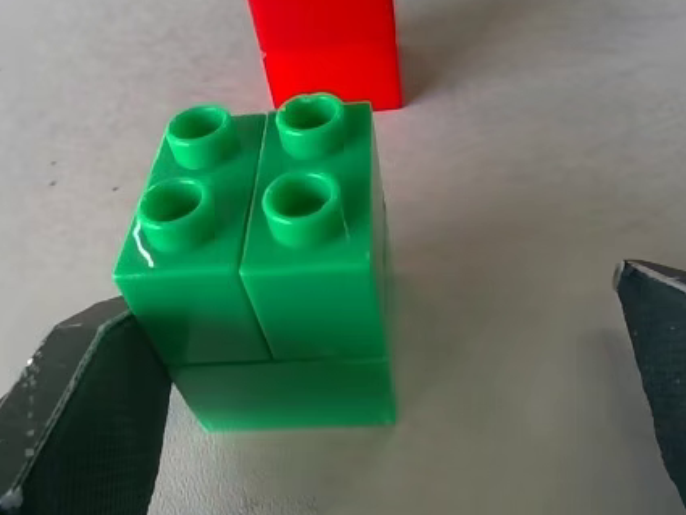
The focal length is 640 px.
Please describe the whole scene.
A stack of green toy bricks with round hollow studs on top sits on a plain grey surface. Part of a red block is visible behind it at the top of the photo. Dark gripper fingers reach in from the left and right edges.
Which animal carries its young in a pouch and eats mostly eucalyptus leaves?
The koala carries its young in a pouch and eats mostly eucalyptus leaves.
Of the surface at 631,63 and the surface at 619,326, which is a longer way from the camera?
surface at 631,63
At what distance from the camera does the surface at 304,8 appear? Report lengths in inches. Just the number.
5.2
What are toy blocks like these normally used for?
Stacking and building things in play.
How far do you reckon the surface at 631,63 is from the green cube at 271,265? Report lengths in inches. Just the number.
4.7
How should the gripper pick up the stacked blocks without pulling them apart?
Grip low on the sides and lift straight up.
